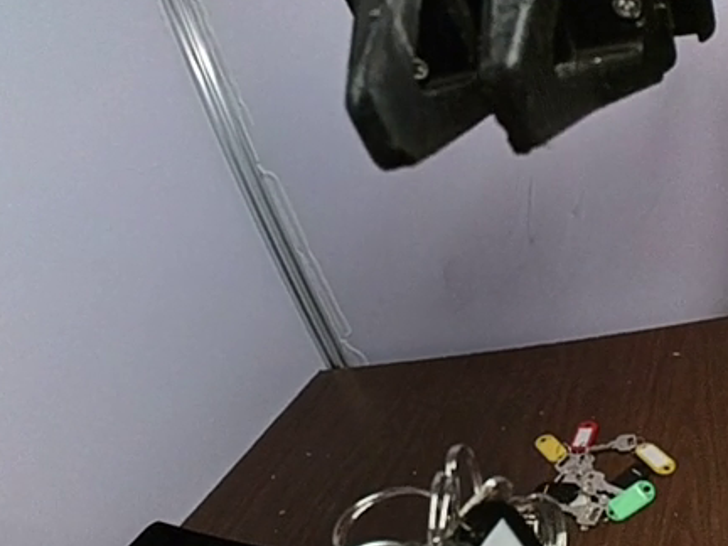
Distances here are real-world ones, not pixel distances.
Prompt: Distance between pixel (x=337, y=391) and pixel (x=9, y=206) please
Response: ~21.9 inches

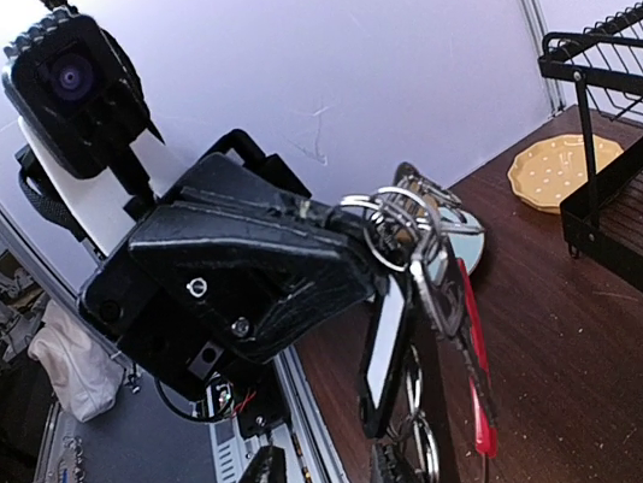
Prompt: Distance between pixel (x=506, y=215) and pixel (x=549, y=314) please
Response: ~7.8 inches

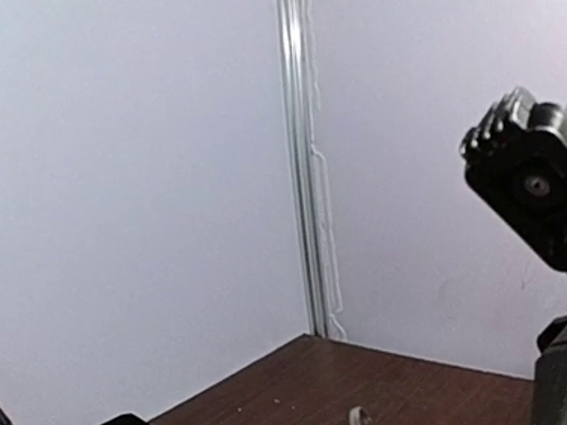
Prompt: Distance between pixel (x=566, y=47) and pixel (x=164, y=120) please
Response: ~23.3 inches

